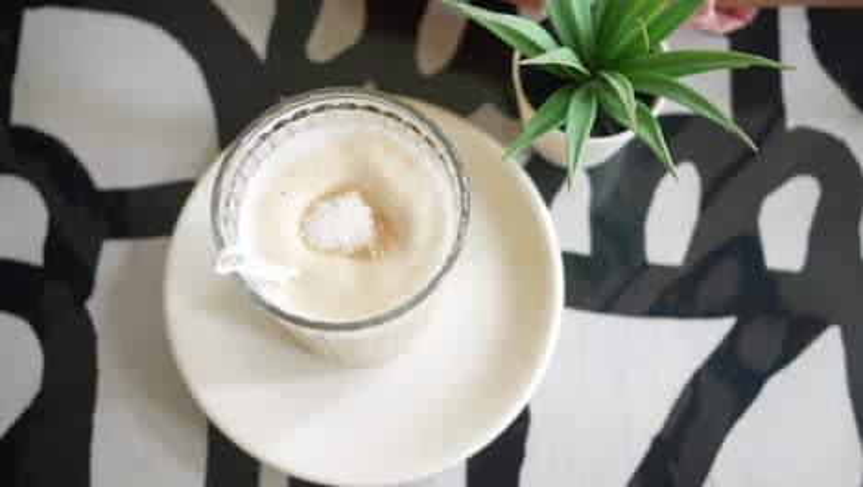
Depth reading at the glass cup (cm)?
Roughly 44.6cm
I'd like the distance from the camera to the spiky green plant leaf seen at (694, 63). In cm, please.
Roughly 45.0cm
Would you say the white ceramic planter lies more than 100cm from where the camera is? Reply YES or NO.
NO
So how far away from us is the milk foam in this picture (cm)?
Roughly 44.6cm
